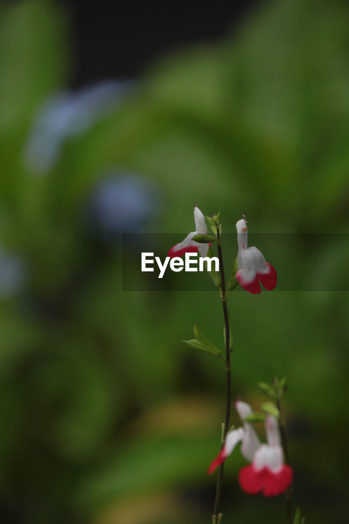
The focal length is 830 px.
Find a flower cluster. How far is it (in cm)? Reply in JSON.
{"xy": [244, 256], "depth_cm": 28.8}
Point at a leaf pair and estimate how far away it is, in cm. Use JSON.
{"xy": [202, 342], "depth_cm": 29.6}
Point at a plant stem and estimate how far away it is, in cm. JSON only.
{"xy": [228, 374], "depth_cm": 27.6}
